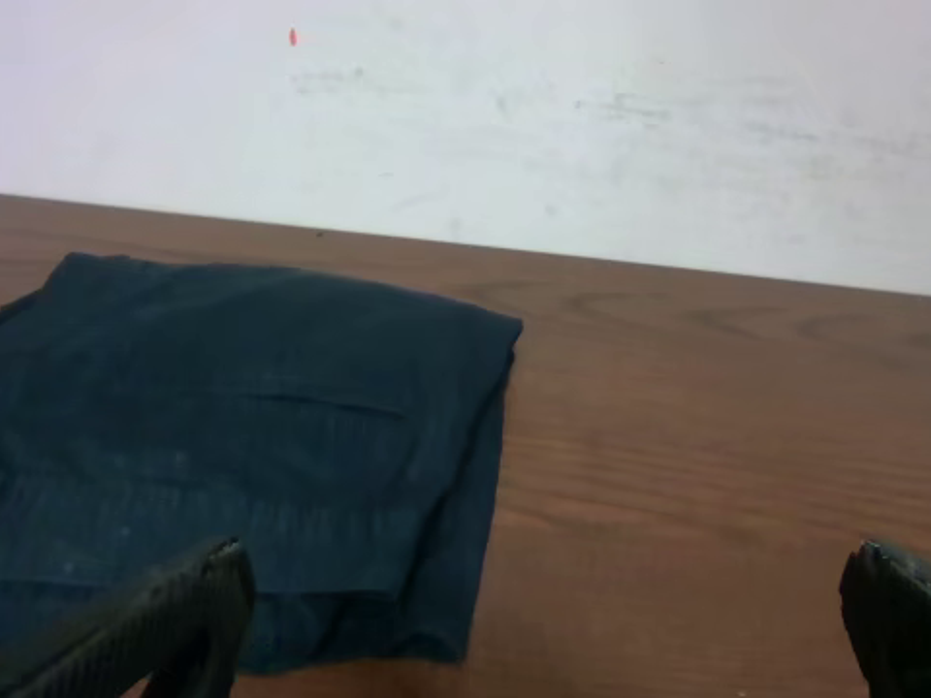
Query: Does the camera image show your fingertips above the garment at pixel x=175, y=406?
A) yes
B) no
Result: B) no
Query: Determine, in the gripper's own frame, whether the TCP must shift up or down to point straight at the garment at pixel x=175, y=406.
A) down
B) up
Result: A) down
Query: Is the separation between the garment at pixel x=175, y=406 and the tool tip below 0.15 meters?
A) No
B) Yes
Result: A) No
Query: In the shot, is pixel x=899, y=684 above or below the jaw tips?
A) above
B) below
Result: B) below
